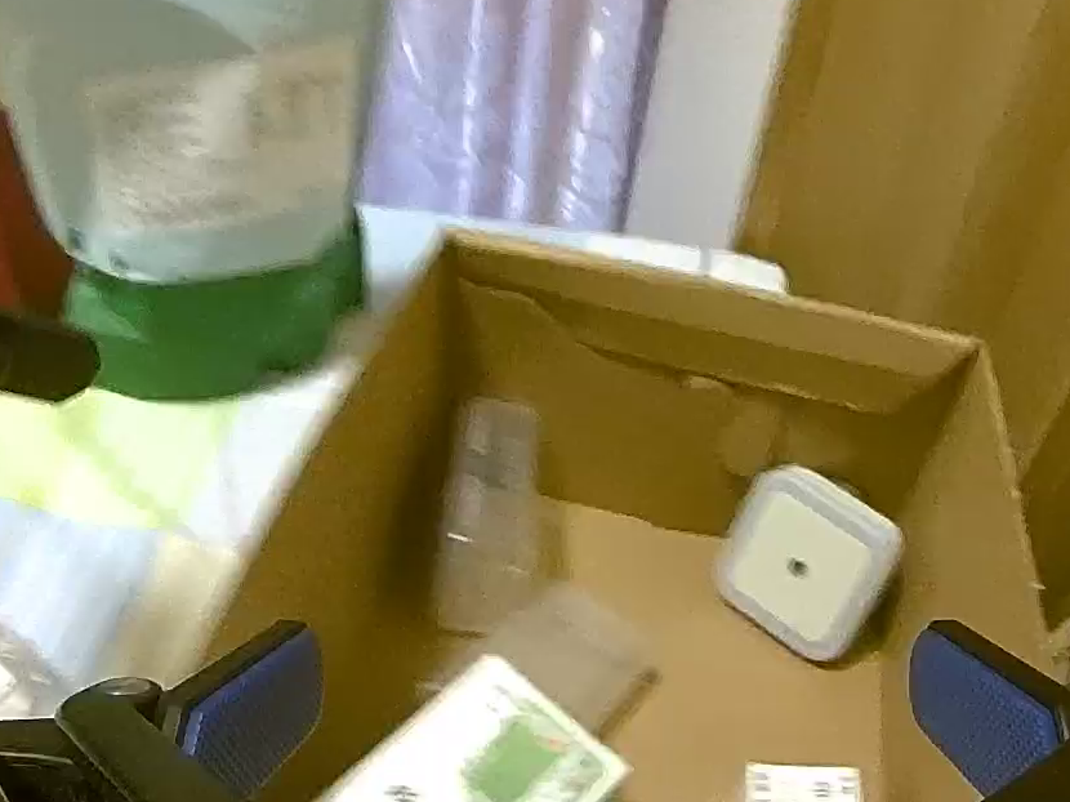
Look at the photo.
<question>With respect to the image's vertical axis, is the clutter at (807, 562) displaced down or up from the cardboard box at (664, 387)? Return JSON.</question>
<answer>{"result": "down"}</answer>
<question>Does the clutter measure less than 3.2 cm in width? Return JSON.</question>
<answer>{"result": false}</answer>
<question>Left or right: in which direction does the clutter need to move to be horizontally centred, with the camera kept still? Return JSON.</question>
<answer>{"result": "left"}</answer>
